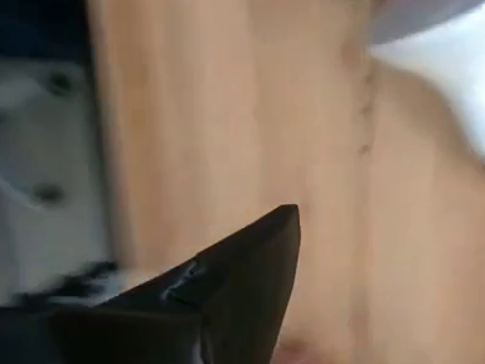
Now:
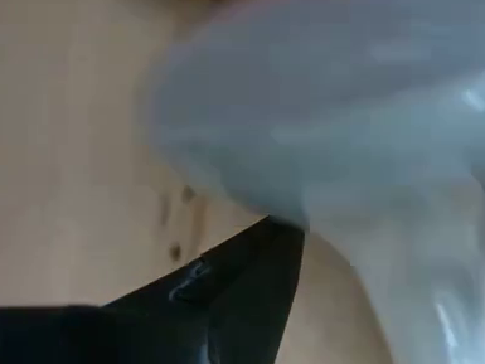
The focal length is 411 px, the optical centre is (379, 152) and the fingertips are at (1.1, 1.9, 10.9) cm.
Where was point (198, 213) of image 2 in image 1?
[372, 90]
